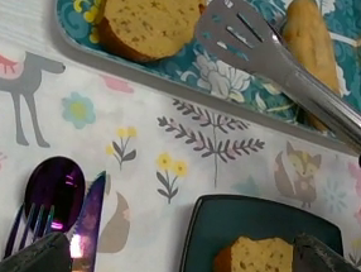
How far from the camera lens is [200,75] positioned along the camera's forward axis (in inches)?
17.31

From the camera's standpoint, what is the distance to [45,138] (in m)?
0.341

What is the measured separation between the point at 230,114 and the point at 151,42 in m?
0.106

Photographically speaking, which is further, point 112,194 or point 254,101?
point 254,101

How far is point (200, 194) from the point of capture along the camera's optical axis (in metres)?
0.402

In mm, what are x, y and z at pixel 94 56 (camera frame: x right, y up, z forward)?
(-65, 59, 385)

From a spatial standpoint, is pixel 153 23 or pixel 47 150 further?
pixel 153 23

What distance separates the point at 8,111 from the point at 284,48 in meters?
0.195

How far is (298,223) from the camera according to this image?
42.6 centimetres

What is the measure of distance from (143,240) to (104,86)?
0.119m

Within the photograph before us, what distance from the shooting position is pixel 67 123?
0.355 m

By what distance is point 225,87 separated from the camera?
453mm

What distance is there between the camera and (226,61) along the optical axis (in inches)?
14.66

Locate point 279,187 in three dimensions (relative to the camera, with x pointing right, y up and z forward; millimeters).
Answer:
(93, -49, 457)

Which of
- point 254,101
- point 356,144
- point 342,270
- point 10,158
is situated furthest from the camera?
point 254,101

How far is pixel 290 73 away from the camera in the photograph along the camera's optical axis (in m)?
0.354

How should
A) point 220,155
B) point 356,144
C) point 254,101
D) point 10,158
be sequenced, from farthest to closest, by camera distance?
point 254,101
point 220,155
point 356,144
point 10,158

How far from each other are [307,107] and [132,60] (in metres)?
0.139

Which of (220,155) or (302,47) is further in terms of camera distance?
(302,47)

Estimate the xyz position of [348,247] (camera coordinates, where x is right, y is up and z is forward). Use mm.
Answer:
(171, -113, 488)

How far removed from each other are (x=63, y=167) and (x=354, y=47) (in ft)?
1.375

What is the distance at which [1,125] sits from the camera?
0.327m

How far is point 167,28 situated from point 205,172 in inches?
4.68
